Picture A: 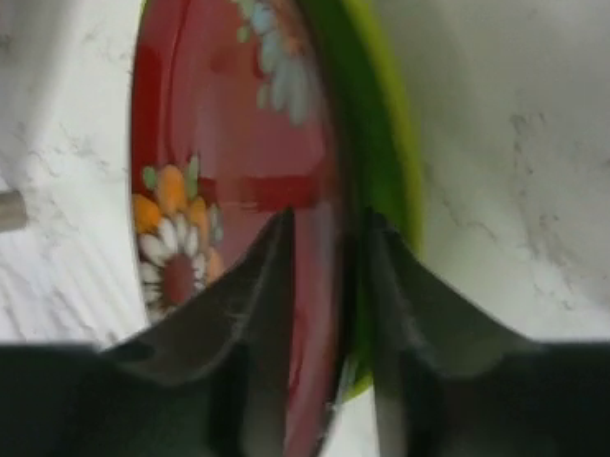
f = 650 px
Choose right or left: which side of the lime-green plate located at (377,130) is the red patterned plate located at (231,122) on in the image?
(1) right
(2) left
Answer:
2
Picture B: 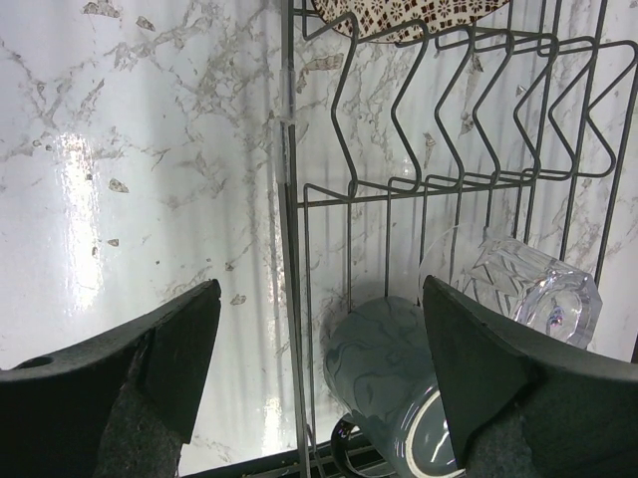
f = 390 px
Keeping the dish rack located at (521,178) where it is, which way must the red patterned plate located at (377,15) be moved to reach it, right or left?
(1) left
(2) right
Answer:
2
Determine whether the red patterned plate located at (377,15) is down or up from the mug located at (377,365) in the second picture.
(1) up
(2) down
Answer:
1
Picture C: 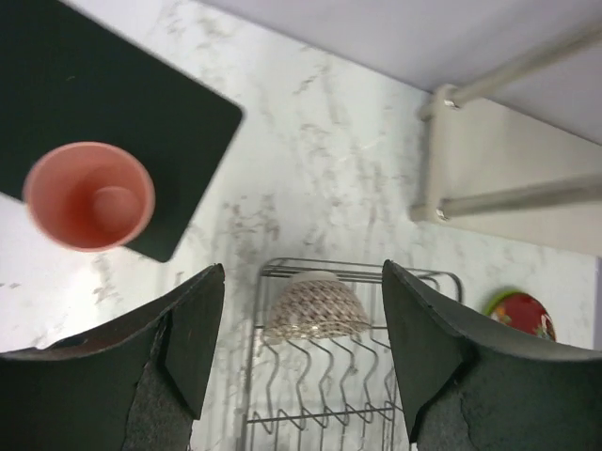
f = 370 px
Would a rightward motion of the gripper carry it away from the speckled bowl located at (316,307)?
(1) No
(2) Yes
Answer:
1
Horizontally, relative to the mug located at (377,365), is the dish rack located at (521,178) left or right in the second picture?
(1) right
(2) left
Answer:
1
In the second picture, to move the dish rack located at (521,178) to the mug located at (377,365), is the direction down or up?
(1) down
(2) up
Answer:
1
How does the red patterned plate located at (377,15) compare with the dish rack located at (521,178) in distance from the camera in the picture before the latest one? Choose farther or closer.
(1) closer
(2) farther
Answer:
1
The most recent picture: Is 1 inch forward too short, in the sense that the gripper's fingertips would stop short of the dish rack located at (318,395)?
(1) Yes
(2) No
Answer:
1
